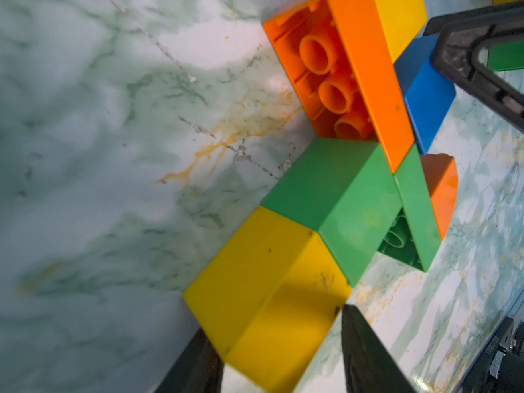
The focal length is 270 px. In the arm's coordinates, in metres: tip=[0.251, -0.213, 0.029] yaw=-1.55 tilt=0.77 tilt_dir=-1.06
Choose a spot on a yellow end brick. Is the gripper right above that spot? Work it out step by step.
Yellow end brick: at (258, 295)
Spot straight below the gripper: (279, 320)
Error right in the picture ≈ -0.016 m
Error up in the picture ≈ 0.018 m
Picture right, in the arm's axes = (cos(yaw), sin(yaw)) = (cos(-1.55), sin(-1.55)) = (0.021, -1.000)
Picture up, in the arm's axes = (-sin(yaw), cos(yaw)) = (1.000, 0.021)
Move = error right × picture right + error up × picture up = -0.016 × (0.021, -1.000) + 0.018 × (1.000, 0.021) = (0.018, 0.016) m
Goal = tip + move = (0.251, -0.213) + (0.018, 0.016) = (0.269, -0.197) m
Length of the move = √(0.018² + 0.016²) = 0.024 m
Lined up (within 0.02 m)? 0.024 ≥ 0.02, so no
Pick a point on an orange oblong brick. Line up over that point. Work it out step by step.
Orange oblong brick: at (365, 68)
Spot straight below the gripper: (279, 320)
Error right in the picture ≈ 0.022 m
Error up in the picture ≈ 0.081 m
Picture right, in the arm's axes = (cos(yaw), sin(yaw)) = (cos(-1.55), sin(-1.55)) = (0.021, -1.000)
Picture up, in the arm's axes = (-sin(yaw), cos(yaw)) = (1.000, 0.021)
Move = error right × picture right + error up × picture up = 0.022 × (0.021, -1.000) + 0.081 × (1.000, 0.021) = (0.081, -0.020) m
Goal = tip + move = (0.251, -0.213) + (0.081, -0.020) = (0.332, -0.233) m
Length of the move = √(0.081² + (-0.020)²) = 0.083 m
Lined up already (within 0.02 m)? 0.083 ≥ 0.02, so no
